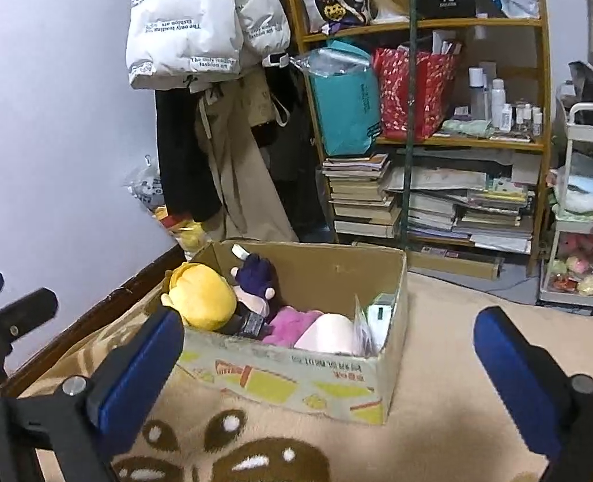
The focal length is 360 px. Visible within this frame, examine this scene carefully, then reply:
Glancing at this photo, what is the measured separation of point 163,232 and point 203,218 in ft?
0.988

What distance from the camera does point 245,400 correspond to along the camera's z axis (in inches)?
14.00

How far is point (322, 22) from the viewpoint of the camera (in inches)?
33.95

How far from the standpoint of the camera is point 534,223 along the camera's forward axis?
862 mm

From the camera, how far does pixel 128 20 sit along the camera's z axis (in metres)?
1.020

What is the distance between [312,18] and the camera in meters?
0.868

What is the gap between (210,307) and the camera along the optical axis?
356mm

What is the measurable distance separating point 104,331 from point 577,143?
47.30 inches

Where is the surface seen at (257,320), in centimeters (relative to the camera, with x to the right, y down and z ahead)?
(-4.1, 8.4, 37.0)

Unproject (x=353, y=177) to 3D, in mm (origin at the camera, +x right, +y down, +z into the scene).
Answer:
(174, -195, 1068)

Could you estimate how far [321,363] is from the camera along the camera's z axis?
0.874 feet

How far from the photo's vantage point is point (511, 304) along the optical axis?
0.392 m

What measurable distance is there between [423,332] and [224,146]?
904mm

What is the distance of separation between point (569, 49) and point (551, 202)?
1.714 ft

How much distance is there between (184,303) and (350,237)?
953mm

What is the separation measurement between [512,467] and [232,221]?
1134 millimetres

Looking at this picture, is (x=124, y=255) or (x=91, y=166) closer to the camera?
(x=91, y=166)

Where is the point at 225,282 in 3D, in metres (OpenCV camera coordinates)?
(-0.083, 0.049, 0.404)

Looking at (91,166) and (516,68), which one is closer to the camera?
(516,68)

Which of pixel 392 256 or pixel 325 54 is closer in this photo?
pixel 392 256

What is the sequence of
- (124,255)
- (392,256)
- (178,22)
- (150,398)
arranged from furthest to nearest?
(124,255)
(178,22)
(392,256)
(150,398)

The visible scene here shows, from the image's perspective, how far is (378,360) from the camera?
0.247 meters

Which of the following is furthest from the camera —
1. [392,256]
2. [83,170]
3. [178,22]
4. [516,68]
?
[83,170]
